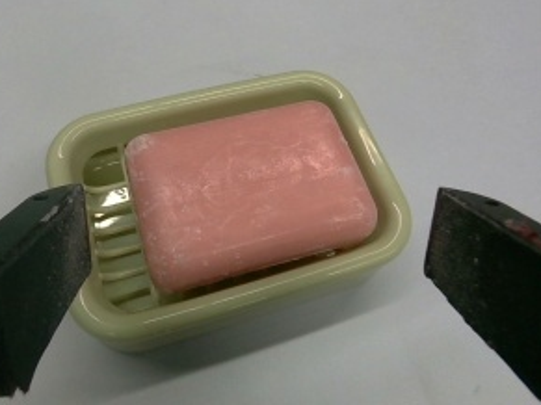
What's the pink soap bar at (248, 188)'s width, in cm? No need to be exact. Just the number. 5
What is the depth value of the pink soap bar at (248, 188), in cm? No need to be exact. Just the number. 13
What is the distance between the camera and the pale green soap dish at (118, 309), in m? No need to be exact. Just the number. 0.13
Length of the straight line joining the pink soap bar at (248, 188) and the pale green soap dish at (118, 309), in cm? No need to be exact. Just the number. 6
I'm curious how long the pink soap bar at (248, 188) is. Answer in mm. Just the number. 75
